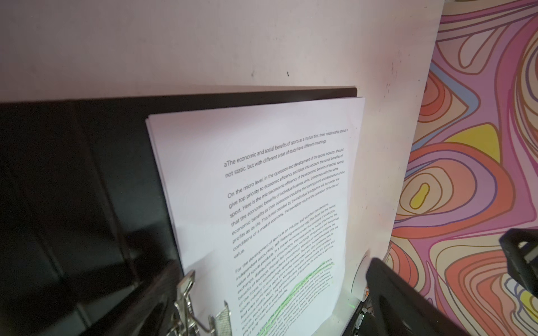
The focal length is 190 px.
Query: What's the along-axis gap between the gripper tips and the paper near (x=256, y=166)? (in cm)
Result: 5.6 cm
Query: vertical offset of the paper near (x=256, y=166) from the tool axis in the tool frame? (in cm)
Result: 2.8 cm up
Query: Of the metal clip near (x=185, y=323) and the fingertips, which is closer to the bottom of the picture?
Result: the metal clip near (x=185, y=323)
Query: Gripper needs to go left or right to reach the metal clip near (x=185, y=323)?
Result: left
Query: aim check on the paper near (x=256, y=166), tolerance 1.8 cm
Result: no
